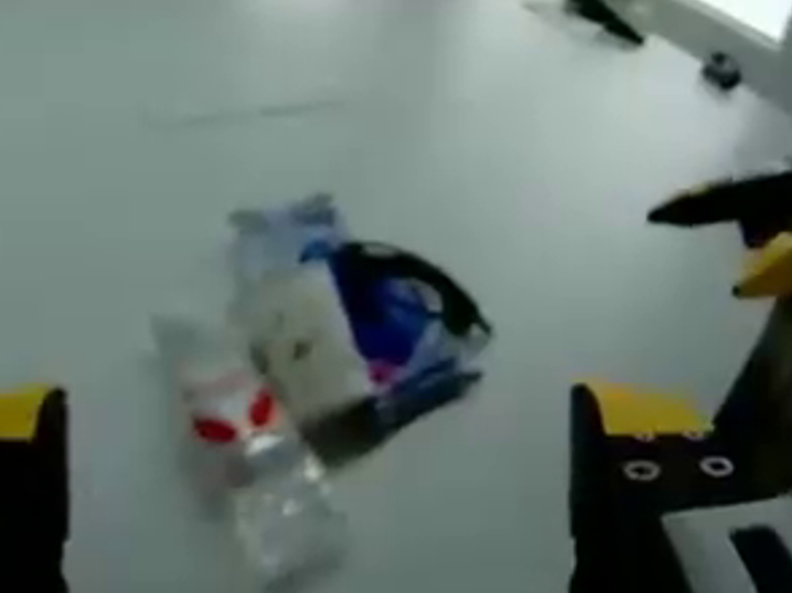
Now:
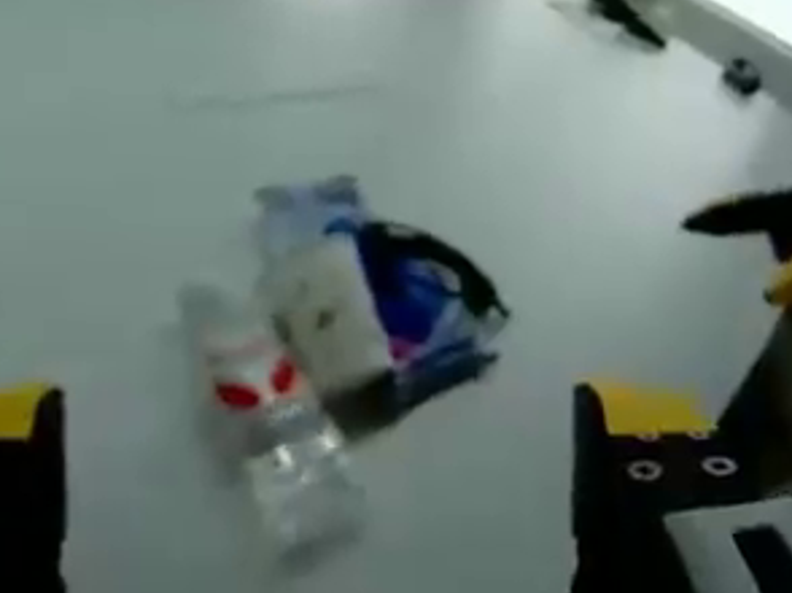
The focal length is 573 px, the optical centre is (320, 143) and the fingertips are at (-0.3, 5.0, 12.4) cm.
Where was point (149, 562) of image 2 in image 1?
out of view
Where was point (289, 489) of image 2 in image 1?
[271, 520]
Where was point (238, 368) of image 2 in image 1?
[214, 403]
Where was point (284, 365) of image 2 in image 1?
[262, 396]
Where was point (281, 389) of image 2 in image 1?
[259, 422]
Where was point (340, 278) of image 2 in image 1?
[317, 308]
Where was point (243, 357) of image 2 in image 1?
[219, 391]
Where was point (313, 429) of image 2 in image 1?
[294, 460]
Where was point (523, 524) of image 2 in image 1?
[510, 541]
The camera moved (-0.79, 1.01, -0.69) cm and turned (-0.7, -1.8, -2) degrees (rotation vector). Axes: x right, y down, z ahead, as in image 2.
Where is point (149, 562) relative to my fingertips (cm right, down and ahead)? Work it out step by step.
In image 1: out of view, so can't triangulate
Depth by eye ≈ 22.2 cm
Right of the camera ≈ -8.6 cm
Down from the camera ≈ 21.1 cm
From the fingertips = (right, down, depth) - fingertips = (-8.6, 21.1, 22.2) - (-0.3, 5.0, 12.4) = (-8.3, 16.1, 9.8) cm
Would closing now pinch that exact spot? no
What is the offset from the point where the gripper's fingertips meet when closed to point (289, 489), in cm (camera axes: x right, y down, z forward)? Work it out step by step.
In image 1: (271, 520)
Lens distortion: too large to triangulate
Depth by eye ≈ 27.7 cm
Right of the camera ≈ -1.7 cm
Down from the camera ≈ 19.3 cm
From the fingertips = (right, down, depth) - fingertips = (-1.7, 19.3, 27.7) - (-0.3, 5.0, 12.4) = (-1.4, 14.3, 15.3) cm
Would closing now pinch that exact spot? no
